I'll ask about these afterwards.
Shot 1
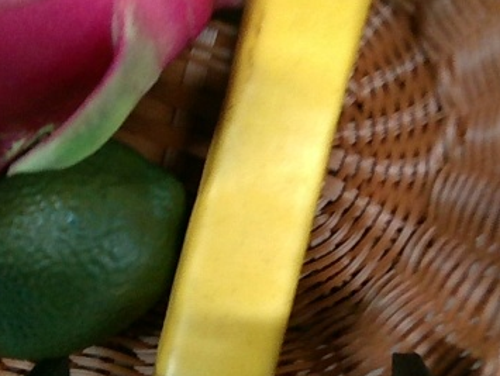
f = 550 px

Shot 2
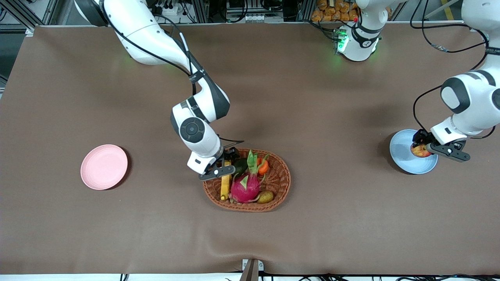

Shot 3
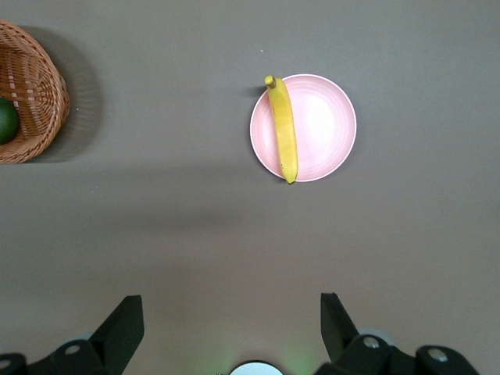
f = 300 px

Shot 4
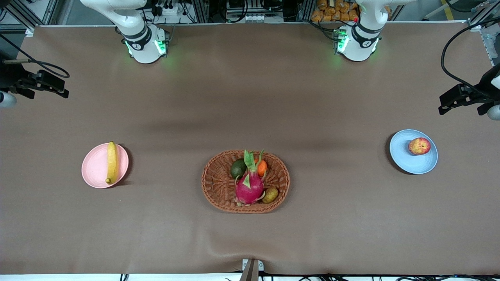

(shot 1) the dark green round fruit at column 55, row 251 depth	15.8 cm.
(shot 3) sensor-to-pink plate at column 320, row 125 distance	57.4 cm.
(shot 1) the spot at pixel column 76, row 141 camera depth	13.9 cm.
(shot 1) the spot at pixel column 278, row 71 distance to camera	14.8 cm.
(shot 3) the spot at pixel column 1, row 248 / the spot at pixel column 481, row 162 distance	101.6 cm.
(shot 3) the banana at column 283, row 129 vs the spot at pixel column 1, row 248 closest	The banana at column 283, row 129.
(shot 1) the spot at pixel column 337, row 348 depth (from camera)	18.9 cm.
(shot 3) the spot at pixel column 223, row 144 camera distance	59.4 cm.
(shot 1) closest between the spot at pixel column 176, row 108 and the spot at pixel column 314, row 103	The spot at pixel column 314, row 103.
